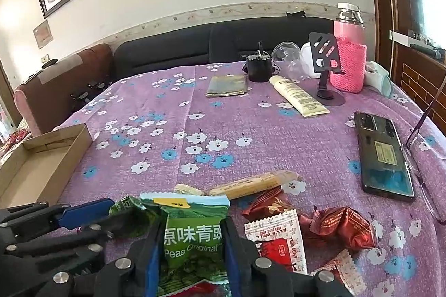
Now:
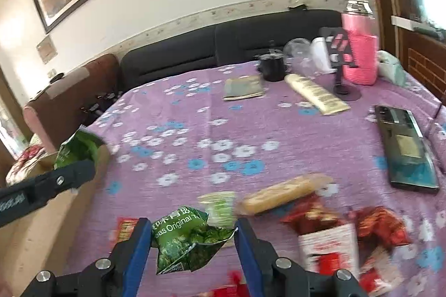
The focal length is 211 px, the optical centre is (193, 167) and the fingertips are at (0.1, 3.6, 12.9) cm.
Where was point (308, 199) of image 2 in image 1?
[272, 194]
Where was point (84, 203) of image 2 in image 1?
[60, 185]
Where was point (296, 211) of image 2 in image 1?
[257, 204]
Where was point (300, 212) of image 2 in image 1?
[261, 205]
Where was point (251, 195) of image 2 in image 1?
[217, 186]
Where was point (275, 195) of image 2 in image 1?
[237, 187]
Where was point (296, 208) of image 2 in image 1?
[258, 202]
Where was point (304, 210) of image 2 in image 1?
[266, 203]
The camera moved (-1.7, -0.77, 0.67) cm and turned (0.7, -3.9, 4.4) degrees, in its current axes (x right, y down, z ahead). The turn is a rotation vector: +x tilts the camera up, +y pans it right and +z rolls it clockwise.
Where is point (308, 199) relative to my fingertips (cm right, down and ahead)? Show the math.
In image 1: (272, 194)
Lens distortion: too large to triangulate
Depth by eye ≈ 15.9 cm
Right of the camera ≈ 9.7 cm
Down from the camera ≈ 2.7 cm
From the fingertips = (right, down, depth) - fingertips = (9.7, 2.7, 15.9) - (0.1, 3.6, 12.9) = (9.6, -0.9, 3.0) cm
If I closed now, would that point be between the fingertips? no
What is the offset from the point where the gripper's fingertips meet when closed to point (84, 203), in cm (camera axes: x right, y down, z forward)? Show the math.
In image 1: (60, 185)
Lens distortion: too large to triangulate
Depth by eye ≈ 26.8 cm
Right of the camera ≈ -15.6 cm
Down from the camera ≈ 5.1 cm
From the fingertips = (right, down, depth) - fingertips = (-15.6, 5.1, 26.8) - (0.1, 3.6, 12.9) = (-15.7, 1.5, 13.9) cm
If I closed now, would that point be between the fingertips? no
